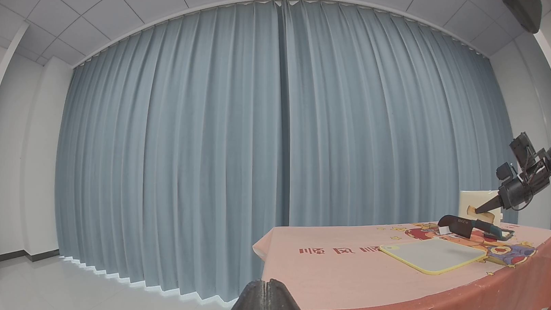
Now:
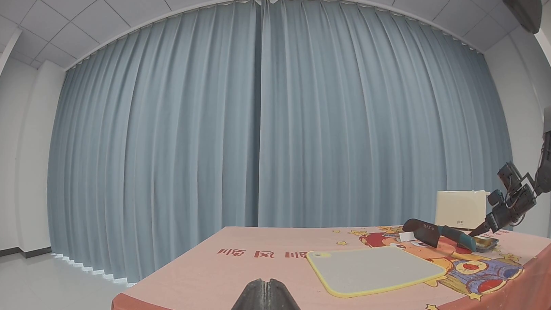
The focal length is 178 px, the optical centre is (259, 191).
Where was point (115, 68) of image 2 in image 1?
[129, 65]
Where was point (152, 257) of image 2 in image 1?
[174, 259]
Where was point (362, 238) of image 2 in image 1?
[408, 233]
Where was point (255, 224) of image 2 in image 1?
[287, 223]
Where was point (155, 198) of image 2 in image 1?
[179, 199]
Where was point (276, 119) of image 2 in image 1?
[303, 120]
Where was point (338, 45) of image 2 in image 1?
[359, 49]
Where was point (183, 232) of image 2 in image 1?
[209, 233]
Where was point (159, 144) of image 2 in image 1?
[182, 143]
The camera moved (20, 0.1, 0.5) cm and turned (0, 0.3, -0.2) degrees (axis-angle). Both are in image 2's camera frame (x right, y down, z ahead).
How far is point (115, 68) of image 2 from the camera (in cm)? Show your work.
In image 1: (129, 65)
Lens distortion: too large to triangulate
Depth ≈ 138.5 cm
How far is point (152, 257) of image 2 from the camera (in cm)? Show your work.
In image 1: (174, 259)
Lens distortion: too large to triangulate
Depth ≈ 131.6 cm
